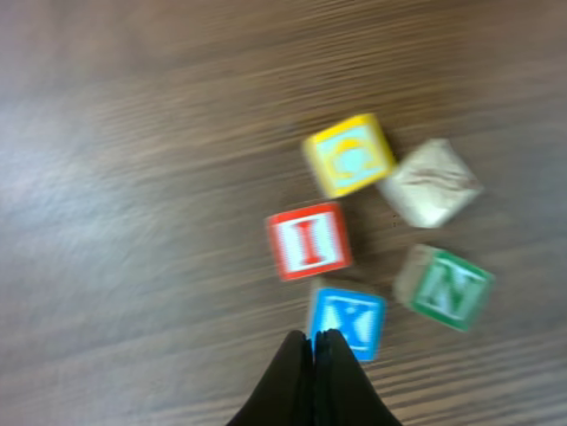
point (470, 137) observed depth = 20 centimeters.
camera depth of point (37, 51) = 21 centimeters.
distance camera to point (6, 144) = 21 centimeters.
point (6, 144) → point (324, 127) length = 16 centimeters.
